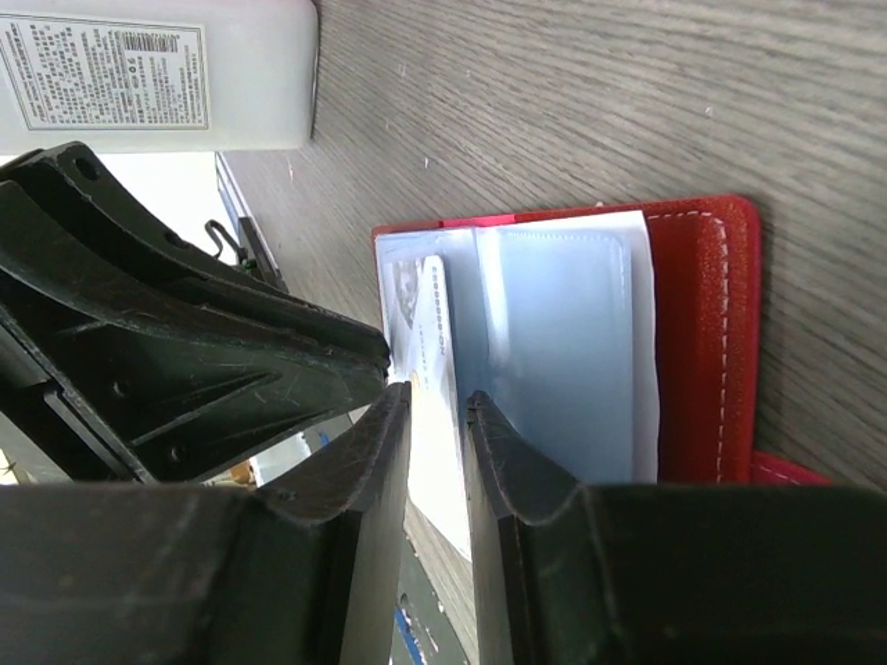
Does shifting the gripper leftward increase its distance from the red cover @ (703, 238)? -> Yes.
To place the red cover @ (703, 238) at the white bottle @ (125, 75), which direction across the image would it travel, left or right? -> Left.
Quick one: is the white bottle @ (125, 75) farther from the lens than the red cover @ (703, 238), or closer? -> Farther.
